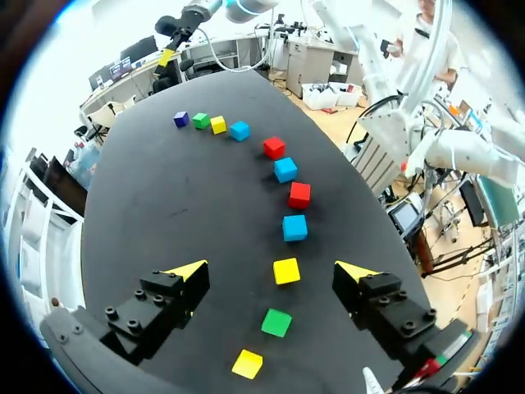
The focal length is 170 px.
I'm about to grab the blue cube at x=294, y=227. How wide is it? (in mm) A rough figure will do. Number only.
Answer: 33
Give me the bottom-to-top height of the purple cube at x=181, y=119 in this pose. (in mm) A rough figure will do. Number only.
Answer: 32
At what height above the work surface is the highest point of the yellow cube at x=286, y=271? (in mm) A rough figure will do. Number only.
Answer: 30
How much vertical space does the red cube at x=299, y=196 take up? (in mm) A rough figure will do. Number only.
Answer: 30
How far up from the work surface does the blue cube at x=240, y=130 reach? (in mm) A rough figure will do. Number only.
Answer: 30
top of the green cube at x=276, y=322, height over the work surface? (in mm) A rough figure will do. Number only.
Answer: 30
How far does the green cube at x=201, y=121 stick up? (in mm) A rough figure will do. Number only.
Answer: 30
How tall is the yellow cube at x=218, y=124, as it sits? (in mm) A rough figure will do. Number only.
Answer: 31
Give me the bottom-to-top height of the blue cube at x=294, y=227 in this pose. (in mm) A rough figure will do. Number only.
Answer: 30
